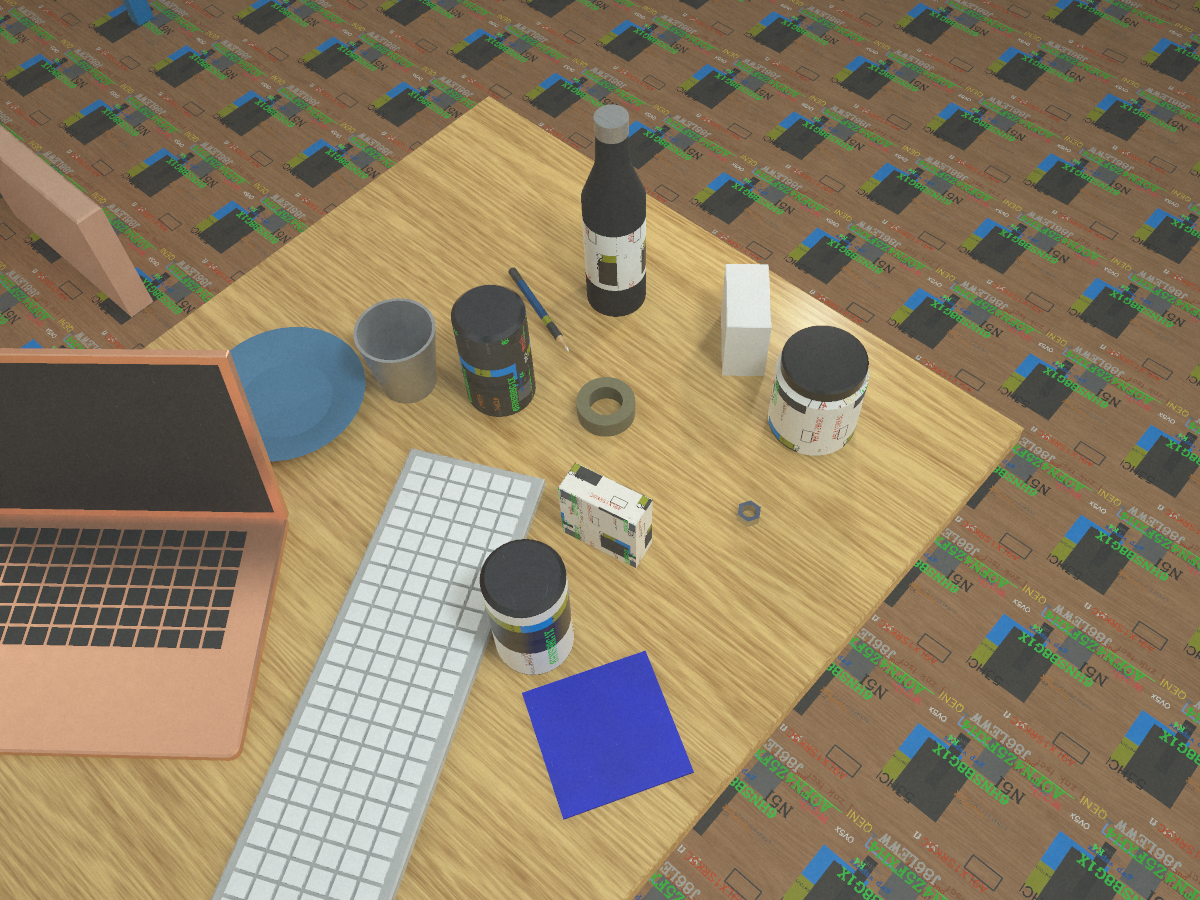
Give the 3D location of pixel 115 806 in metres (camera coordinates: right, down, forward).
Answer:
(-0.381, 0.281, 0.905)

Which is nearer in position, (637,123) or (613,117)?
(613,117)

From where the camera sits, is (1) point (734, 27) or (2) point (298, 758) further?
(1) point (734, 27)

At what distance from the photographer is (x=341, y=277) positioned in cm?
119.5

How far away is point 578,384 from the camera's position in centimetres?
111.1

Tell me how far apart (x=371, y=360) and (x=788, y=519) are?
0.401m

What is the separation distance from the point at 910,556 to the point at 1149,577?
3.470 feet

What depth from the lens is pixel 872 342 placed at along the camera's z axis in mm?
1128

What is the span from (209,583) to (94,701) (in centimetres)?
12.9

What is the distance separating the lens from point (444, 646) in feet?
3.128

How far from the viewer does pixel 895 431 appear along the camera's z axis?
1.071m

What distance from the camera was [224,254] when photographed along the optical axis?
2295 millimetres

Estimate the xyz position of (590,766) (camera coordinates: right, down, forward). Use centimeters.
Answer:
(-0.7, 25.0, 90.7)

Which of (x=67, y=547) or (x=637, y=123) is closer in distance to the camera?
(x=67, y=547)

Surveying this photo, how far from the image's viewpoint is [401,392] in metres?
1.084

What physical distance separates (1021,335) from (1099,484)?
329mm

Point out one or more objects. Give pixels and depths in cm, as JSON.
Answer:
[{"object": "pencil", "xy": [537, 307], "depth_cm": 115.4}, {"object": "cup", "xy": [396, 340], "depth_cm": 110.7}]

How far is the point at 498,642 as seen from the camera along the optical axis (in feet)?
3.022
